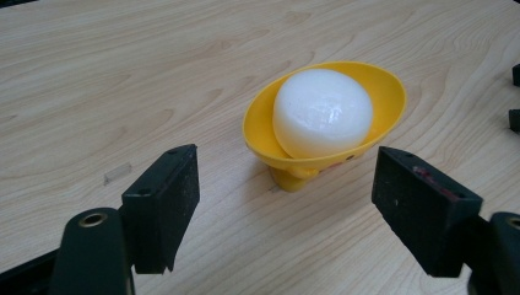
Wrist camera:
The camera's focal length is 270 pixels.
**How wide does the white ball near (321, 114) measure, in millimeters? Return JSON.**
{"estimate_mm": 63}

